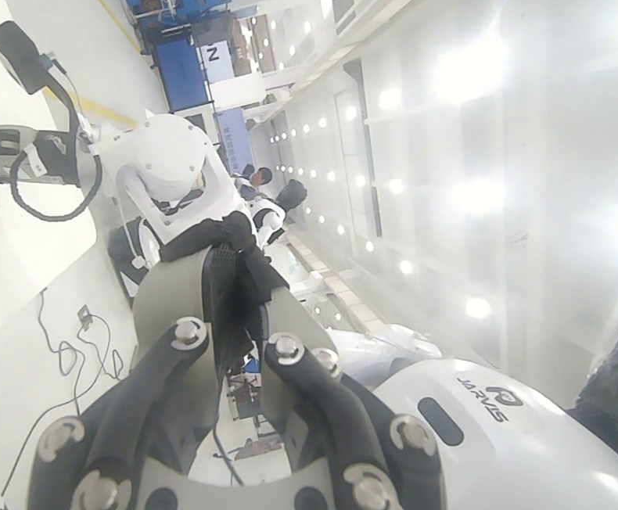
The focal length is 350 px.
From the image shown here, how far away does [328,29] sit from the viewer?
5.970m

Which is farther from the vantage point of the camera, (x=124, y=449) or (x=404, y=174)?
(x=404, y=174)

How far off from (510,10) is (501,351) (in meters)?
3.701

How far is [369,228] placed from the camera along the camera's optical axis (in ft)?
22.727

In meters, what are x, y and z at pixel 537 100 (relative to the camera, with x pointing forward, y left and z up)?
(3.410, -1.862, 1.309)

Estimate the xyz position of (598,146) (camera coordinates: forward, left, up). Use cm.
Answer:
(311.0, -210.4, 81.2)

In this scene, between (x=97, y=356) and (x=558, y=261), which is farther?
(x=558, y=261)

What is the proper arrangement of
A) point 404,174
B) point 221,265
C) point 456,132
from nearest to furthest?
point 221,265 → point 456,132 → point 404,174

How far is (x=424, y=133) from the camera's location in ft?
16.716

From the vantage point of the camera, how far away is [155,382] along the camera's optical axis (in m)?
0.079

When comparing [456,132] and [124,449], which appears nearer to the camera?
[124,449]

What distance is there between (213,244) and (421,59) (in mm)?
5542

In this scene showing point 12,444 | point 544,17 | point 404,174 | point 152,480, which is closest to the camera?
point 152,480

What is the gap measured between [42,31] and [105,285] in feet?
5.604

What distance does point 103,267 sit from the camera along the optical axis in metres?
2.050

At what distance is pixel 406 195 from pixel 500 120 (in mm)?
2134

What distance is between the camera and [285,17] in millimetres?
6670

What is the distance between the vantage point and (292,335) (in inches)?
4.03

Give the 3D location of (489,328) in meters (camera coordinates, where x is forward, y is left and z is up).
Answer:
(4.933, -2.182, -0.935)

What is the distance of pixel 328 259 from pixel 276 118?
3430 millimetres

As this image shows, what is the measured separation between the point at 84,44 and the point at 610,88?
4.035 m

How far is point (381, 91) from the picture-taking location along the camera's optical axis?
5826 mm

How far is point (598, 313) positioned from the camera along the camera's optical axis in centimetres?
356.2
